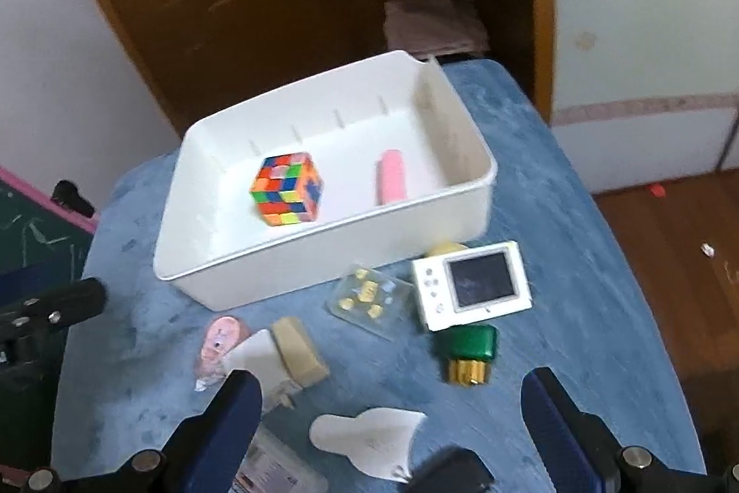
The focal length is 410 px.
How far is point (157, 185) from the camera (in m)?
0.547
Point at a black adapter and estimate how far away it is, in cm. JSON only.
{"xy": [447, 481], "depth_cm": 24.8}
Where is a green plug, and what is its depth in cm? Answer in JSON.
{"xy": [470, 351], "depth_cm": 28.5}
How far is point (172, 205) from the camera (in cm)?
37.9
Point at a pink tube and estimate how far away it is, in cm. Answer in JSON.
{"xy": [391, 175], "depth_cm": 41.2}
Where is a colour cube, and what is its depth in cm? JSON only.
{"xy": [288, 188], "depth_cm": 38.7}
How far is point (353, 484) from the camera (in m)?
0.279
